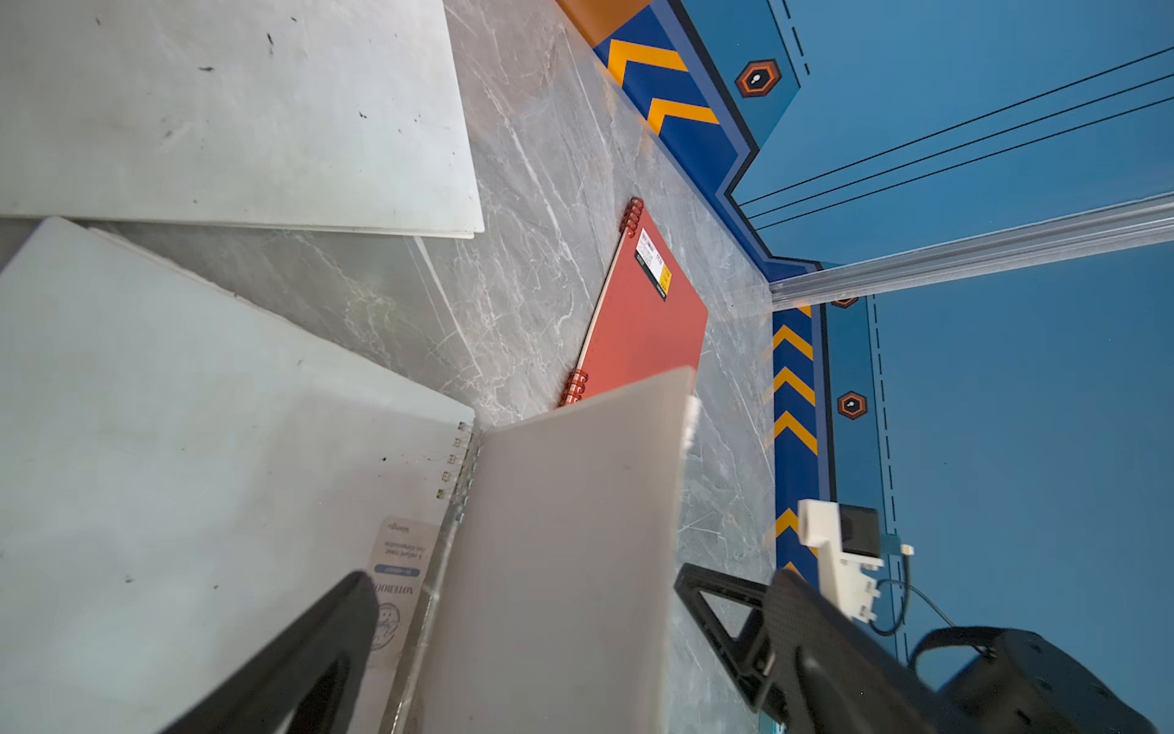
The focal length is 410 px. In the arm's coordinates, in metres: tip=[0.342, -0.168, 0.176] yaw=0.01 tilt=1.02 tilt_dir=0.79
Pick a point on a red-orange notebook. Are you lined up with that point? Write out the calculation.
Red-orange notebook: at (646, 332)
Spot straight below the gripper: (327, 515)
Error right in the picture ≈ 0.281 m
Error up in the picture ≈ 0.134 m
Picture right, in the arm's axes = (cos(yaw), sin(yaw)) = (cos(0.01), sin(0.01)) = (1.000, 0.010)
Picture up, in the arm's axes = (-sin(yaw), cos(yaw)) = (-0.010, 1.000)
Move = error right × picture right + error up × picture up = 0.281 × (1.000, 0.010) + 0.134 × (-0.010, 1.000) = (0.280, 0.137) m
Target = tip + move = (0.342, -0.168) + (0.280, 0.137) = (0.622, -0.031) m
Length of the move = √(0.280² + 0.137²) = 0.312 m
Lined up (within 0.02 m)? 0.312 ≥ 0.02, so no
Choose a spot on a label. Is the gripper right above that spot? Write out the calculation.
Label: at (650, 258)
Spot straight below the gripper: (327, 515)
Error right in the picture ≈ 0.290 m
Error up in the picture ≈ 0.212 m
Picture right, in the arm's axes = (cos(yaw), sin(yaw)) = (cos(0.01), sin(0.01)) = (1.000, 0.010)
Picture up, in the arm's axes = (-sin(yaw), cos(yaw)) = (-0.010, 1.000)
Move = error right × picture right + error up × picture up = 0.290 × (1.000, 0.010) + 0.212 × (-0.010, 1.000) = (0.288, 0.215) m
Target = tip + move = (0.342, -0.168) + (0.288, 0.215) = (0.630, 0.047) m
Length of the move = √(0.288² + 0.215²) = 0.359 m
Lined up (within 0.02 m)? 0.359 ≥ 0.02, so no
